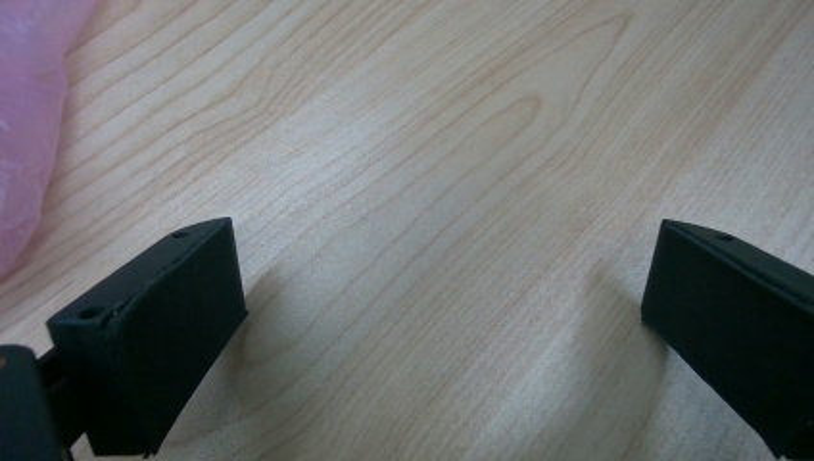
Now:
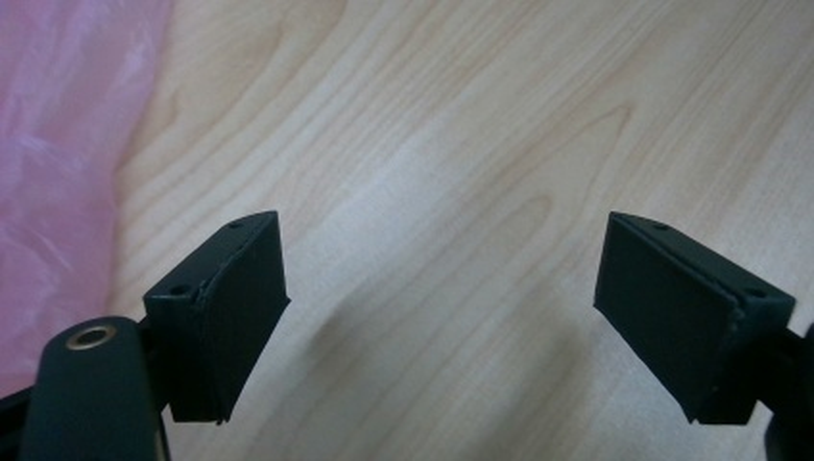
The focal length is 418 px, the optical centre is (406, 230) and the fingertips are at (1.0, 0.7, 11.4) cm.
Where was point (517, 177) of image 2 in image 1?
[506, 77]
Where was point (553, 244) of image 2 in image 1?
[542, 143]
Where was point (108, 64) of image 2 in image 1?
out of view
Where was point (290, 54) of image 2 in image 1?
out of view
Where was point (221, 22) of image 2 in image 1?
out of view
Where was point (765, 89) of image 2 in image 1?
[767, 6]
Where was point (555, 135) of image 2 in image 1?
[549, 39]
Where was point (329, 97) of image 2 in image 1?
out of view
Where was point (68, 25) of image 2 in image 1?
out of view
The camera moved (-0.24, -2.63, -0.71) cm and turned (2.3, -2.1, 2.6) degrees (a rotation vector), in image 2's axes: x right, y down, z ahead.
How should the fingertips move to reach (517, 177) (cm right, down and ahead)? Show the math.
In image 1: (506, 77)
Lens distortion: small
With the camera's turn undone = (506, 77) rotated by (-2.3, 2.1, -2.6) degrees = (514, 90)
Disparity in y = 90 - 177 = -87 px
Pixels from centre = 90 - 230 = -140 px
Depth = (focal length · move down - pixels from centre · move ahead) / disparity = (418 · (-2.63) - (-140) · (-0.71)) / (-87) = (-1099.34 - 99.4) / (-87) = -1198.74 / (-87) = 13.8 cm
Right of the camera = (x - centre x) · depth / focal length = (517 - 406) · 13.8 / 418 = 3.7 cm
Down from the camera = (y - centre y) · depth / focal length = (177 - 230) · 13.8 / 418 = -1.7 cm
Offset = (right, down, depth) - fingertips = (3.7, -1.7, 13.8) - (1.0, 0.7, 11.4) = (2.7, -2.4, 2.4) cm
Would the fingertips close on that exact spot? no
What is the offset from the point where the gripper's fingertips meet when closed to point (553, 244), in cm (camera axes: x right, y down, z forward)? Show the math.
In image 1: (542, 143)
Lens distortion: small
With the camera's turn undone = (542, 143) rotated by (-2.3, 2.1, -2.6) degrees = (554, 153)
Disparity in y = 153 - 244 = -91 px
Pixels from centre = 153 - 230 = -77 px
Depth = (focal length · move down - pixels from centre · move ahead) / disparity = (418 · (-2.63) - (-77) · (-0.71)) / (-91) = (-1099.34 - 54.67) / (-91) = -1154.01 / (-91) = 12.7 cm
Right of the camera = (x - centre x) · depth / focal length = (553 - 406) · 12.7 / 418 = 4.5 cm
Down from the camera = (y - centre y) · depth / focal length = (244 - 230) · 12.7 / 418 = 0.4 cm
Offset = (right, down, depth) - fingertips = (4.5, 0.4, 12.7) - (1.0, 0.7, 11.4) = (3.5, -0.3, 1.3) cm
Would the fingertips close on that exact spot? maybe
